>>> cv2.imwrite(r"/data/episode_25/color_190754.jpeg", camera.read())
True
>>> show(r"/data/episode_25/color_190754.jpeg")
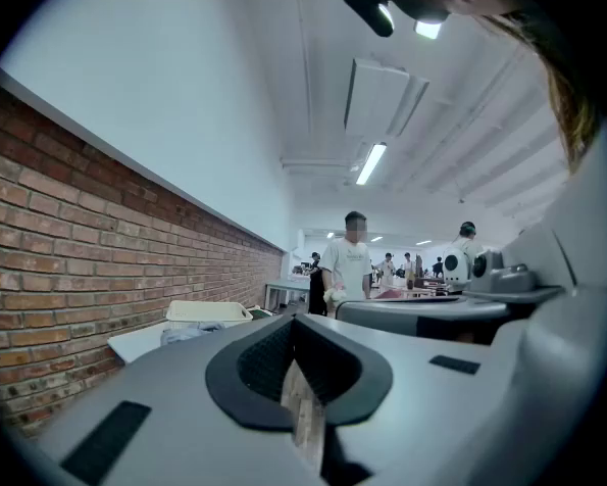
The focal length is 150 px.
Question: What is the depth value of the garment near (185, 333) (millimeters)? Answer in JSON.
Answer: {"estimate_mm": 364}

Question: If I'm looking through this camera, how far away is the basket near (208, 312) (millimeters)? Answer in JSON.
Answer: {"estimate_mm": 681}

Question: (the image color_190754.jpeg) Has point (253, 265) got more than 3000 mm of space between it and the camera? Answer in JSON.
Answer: {"estimate": false}

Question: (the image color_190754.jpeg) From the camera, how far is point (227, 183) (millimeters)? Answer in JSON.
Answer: {"estimate_mm": 945}

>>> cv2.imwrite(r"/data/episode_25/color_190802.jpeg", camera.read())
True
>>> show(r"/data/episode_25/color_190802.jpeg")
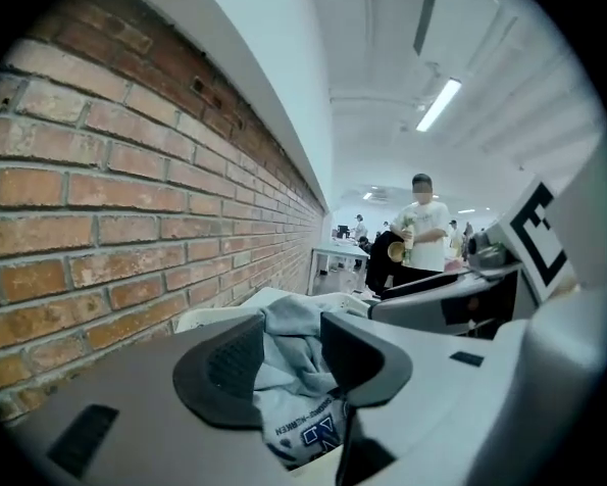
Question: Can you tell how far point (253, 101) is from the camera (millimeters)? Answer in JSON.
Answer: {"estimate_mm": 356}

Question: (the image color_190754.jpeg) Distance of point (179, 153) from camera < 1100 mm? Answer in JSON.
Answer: {"estimate": true}

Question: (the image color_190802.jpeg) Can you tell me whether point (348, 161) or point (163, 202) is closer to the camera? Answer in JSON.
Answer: {"estimate": "point (163, 202)"}

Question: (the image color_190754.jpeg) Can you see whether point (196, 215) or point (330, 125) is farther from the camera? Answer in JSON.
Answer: {"estimate": "point (330, 125)"}

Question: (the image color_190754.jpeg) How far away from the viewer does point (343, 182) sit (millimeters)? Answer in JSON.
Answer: {"estimate_mm": 3220}

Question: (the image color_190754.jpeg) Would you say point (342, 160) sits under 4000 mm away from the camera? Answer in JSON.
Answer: {"estimate": true}

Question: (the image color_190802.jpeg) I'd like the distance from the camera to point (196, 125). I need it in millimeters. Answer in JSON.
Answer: {"estimate_mm": 254}

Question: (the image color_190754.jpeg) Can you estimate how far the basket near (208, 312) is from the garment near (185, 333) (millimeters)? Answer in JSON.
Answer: {"estimate_mm": 348}

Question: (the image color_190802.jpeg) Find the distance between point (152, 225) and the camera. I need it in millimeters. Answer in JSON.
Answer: {"estimate_mm": 213}

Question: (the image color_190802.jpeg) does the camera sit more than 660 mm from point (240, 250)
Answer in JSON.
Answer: {"estimate": false}

